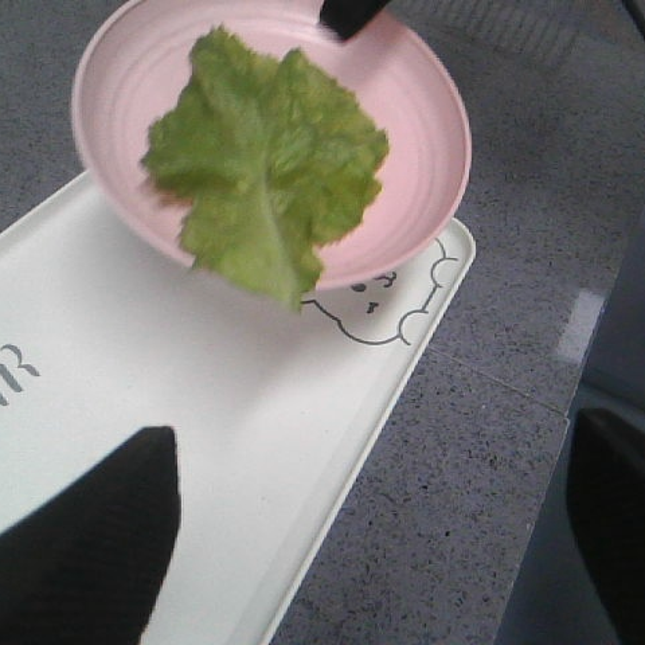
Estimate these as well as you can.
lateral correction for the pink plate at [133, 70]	left
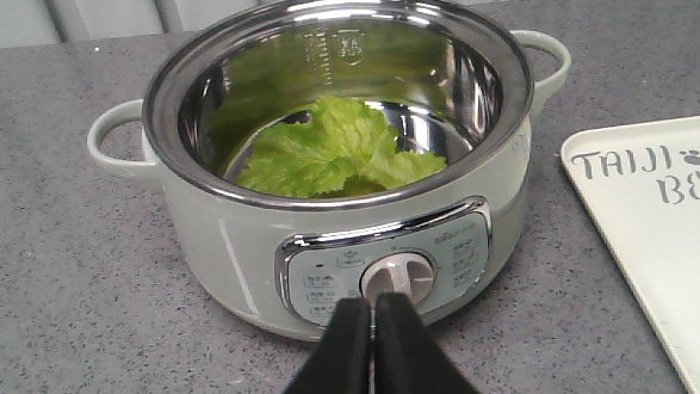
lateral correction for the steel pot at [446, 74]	right
